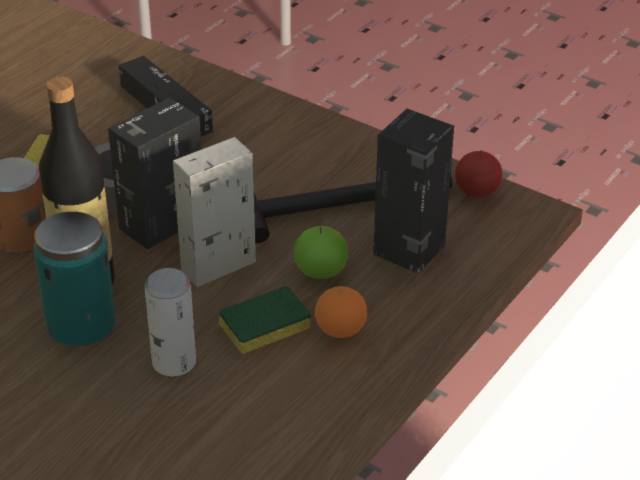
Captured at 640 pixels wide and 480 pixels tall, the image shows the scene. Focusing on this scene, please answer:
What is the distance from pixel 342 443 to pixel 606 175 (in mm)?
1979

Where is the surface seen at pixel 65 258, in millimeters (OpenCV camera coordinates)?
(-297, 22, 1660)

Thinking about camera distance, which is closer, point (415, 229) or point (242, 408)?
point (242, 408)

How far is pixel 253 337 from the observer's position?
5.687 feet

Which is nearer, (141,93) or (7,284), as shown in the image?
(7,284)

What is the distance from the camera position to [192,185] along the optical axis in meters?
1.735

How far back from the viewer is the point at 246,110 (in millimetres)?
2153

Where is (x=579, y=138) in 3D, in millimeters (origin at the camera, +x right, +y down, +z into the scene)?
(652, -255, 3570)

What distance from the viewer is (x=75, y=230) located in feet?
5.530

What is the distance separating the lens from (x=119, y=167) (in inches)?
72.79

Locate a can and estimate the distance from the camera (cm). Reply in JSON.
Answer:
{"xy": [170, 322], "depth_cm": 165.0}

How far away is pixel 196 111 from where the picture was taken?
208.0 cm

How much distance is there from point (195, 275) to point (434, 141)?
353mm

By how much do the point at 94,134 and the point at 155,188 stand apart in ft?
0.963

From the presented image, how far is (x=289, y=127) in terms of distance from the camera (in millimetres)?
2118

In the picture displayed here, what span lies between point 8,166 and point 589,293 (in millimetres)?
937

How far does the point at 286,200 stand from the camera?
1941 mm

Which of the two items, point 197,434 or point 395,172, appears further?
point 395,172
